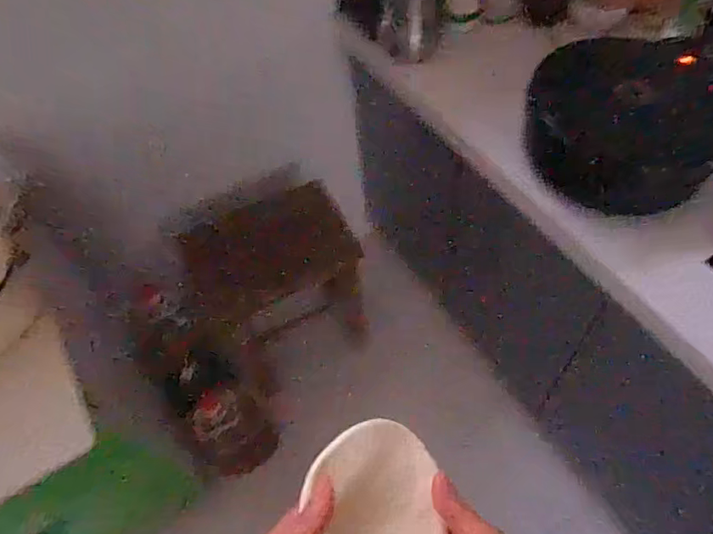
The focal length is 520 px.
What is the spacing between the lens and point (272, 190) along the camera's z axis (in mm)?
1220

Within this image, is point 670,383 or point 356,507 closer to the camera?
point 356,507

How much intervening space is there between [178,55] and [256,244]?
0.401 m

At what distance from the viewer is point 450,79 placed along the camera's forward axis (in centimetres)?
101.6

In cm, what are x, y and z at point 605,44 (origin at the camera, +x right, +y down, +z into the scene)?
(38.5, -34.3, 76.8)

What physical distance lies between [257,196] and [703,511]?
107.4 centimetres

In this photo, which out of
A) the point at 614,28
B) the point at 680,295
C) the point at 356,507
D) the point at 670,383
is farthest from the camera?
the point at 614,28

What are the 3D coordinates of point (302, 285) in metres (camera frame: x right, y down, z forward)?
(-0.118, 0.042, 1.196)

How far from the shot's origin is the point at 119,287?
0.991 meters

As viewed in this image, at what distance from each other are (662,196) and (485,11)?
0.513 metres

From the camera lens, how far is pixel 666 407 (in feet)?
2.933

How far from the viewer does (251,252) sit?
116.7 cm

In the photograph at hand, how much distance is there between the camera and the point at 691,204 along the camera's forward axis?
2.437ft

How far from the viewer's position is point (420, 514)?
0.404m

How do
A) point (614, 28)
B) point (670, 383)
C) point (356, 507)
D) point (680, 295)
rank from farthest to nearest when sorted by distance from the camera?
point (614, 28) → point (670, 383) → point (680, 295) → point (356, 507)

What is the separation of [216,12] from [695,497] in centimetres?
127.4

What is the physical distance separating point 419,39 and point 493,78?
168 mm

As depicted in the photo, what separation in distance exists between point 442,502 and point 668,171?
64.2cm

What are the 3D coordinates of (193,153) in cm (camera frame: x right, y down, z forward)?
(-33.6, -23.8, 113.2)

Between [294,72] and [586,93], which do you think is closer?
[586,93]

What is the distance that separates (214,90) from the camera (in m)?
1.114

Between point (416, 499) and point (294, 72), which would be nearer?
point (416, 499)

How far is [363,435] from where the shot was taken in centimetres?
40.2
